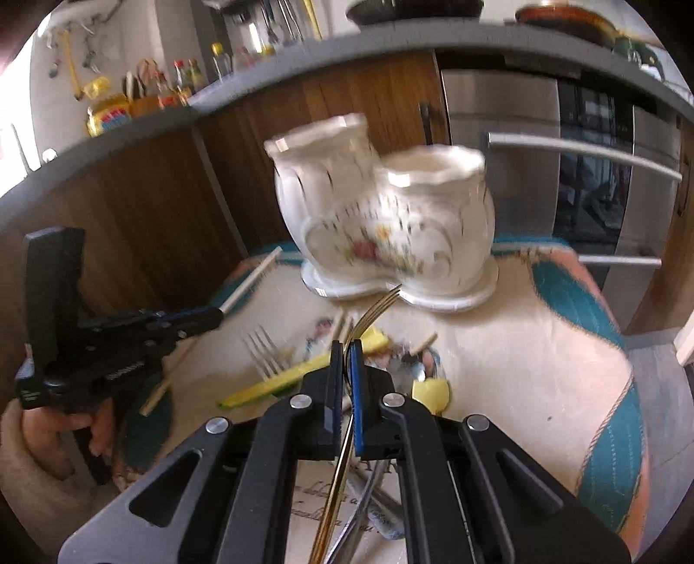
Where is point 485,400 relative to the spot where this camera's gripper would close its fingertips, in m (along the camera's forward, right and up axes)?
(0.015, 0.091, -0.039)

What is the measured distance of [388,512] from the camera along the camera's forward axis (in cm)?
10.6

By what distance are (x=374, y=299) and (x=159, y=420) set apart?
0.238 metres

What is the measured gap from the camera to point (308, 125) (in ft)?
1.301

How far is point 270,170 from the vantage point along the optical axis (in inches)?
18.58

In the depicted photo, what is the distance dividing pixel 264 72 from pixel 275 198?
0.256 m

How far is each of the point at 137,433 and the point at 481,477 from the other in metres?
0.274

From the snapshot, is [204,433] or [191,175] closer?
[204,433]

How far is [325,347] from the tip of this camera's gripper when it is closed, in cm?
9.1

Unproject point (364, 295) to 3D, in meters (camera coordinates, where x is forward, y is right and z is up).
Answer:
(0.255, 0.020, -0.010)

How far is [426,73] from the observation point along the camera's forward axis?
0.965ft

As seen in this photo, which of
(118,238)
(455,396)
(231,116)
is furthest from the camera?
(231,116)

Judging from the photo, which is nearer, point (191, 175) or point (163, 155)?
point (163, 155)

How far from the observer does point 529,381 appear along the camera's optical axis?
5.57 inches

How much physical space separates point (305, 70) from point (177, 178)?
0.309 m

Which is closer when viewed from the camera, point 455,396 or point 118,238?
point 455,396

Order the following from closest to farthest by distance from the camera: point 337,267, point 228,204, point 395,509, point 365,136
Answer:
point 395,509
point 365,136
point 337,267
point 228,204

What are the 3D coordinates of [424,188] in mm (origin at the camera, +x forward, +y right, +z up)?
(149, 49, 57)

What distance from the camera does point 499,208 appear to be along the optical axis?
0.405 m

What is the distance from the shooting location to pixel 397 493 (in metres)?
0.115

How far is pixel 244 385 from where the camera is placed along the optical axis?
202 millimetres

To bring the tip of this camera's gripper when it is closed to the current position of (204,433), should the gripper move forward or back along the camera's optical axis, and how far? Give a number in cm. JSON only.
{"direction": "back", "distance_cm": 6.8}

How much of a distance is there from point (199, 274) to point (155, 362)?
0.411 metres

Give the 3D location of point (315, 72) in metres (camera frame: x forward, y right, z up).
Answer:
(0.330, -0.046, 0.342)

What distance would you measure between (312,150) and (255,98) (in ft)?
1.147

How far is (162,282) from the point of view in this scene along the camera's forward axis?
0.396 meters

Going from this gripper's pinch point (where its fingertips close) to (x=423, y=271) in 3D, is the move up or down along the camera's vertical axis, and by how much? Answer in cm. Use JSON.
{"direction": "up", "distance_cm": 4.6}
